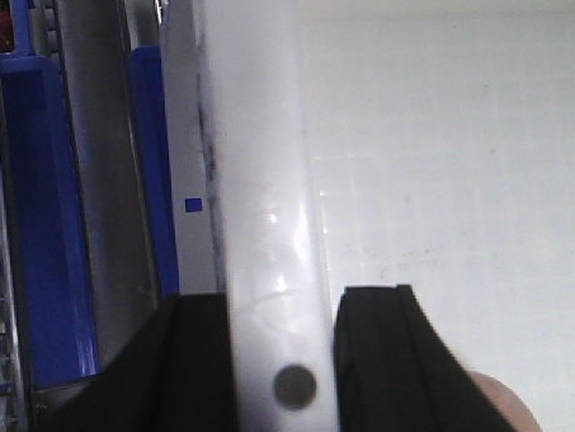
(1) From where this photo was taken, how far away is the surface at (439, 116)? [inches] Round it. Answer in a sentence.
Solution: In camera coordinates, the surface at (439, 116) has a depth of 13 inches.
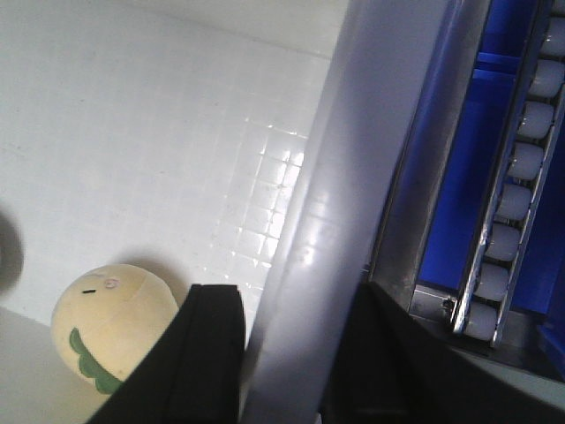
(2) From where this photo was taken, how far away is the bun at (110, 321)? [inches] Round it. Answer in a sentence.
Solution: In camera coordinates, the bun at (110, 321) has a depth of 10 inches.
